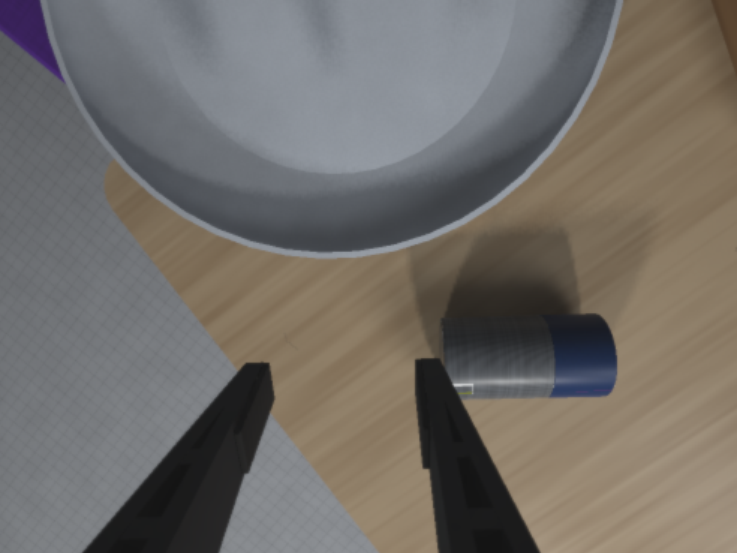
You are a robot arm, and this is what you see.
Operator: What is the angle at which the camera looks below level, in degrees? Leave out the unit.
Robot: 82
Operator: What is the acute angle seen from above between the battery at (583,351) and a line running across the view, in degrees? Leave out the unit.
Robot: 2
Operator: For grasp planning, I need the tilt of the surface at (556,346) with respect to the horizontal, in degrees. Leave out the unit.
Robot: 27
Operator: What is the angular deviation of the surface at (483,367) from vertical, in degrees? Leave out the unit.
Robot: 88
